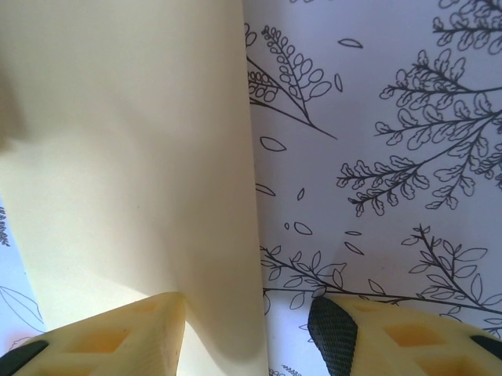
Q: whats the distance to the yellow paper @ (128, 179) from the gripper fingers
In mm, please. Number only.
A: 53
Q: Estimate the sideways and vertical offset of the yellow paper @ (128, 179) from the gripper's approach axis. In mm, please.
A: left by 37, up by 37
